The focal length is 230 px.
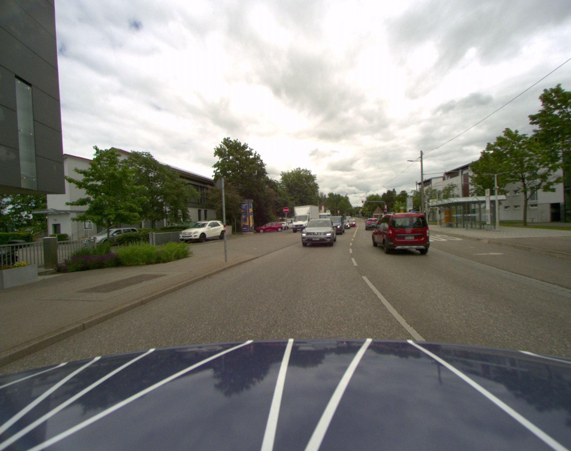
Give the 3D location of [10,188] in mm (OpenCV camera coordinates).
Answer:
(-7420, -1007, 6452)

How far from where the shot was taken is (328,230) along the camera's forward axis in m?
13.4

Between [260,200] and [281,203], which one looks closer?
[260,200]

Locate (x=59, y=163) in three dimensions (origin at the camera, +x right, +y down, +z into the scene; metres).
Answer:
(-7.69, -2.12, 8.08)

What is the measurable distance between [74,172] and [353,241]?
15411 mm

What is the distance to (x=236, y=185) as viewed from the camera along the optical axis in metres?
29.8

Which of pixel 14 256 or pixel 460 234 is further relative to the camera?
pixel 460 234

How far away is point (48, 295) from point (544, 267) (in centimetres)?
1364

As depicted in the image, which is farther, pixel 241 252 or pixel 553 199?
pixel 553 199

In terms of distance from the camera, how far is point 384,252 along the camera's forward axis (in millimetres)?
10856

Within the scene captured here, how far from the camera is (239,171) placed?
3395 cm

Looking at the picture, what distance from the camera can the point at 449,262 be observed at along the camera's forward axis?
831 centimetres

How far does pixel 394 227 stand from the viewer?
8.74m

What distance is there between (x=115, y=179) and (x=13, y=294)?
5.63 meters

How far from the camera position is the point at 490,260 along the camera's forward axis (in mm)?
8115

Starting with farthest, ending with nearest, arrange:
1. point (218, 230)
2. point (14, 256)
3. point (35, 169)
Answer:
point (218, 230)
point (14, 256)
point (35, 169)

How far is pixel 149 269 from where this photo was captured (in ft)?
28.5

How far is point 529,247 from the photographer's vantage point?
9164mm

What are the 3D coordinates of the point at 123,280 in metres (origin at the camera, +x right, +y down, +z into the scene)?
(-4.80, 1.62, 7.02)

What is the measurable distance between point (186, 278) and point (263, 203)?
2942 cm

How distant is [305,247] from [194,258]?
6.08 metres

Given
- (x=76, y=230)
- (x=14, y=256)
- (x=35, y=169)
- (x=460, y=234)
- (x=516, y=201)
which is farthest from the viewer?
(x=516, y=201)

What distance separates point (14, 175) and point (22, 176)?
0.49 metres
